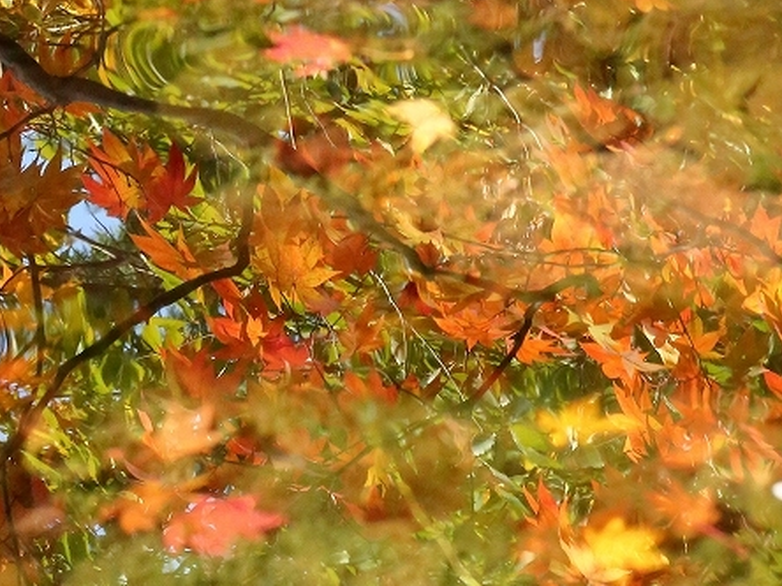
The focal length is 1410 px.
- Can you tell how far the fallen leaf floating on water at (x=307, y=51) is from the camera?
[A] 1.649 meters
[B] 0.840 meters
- B
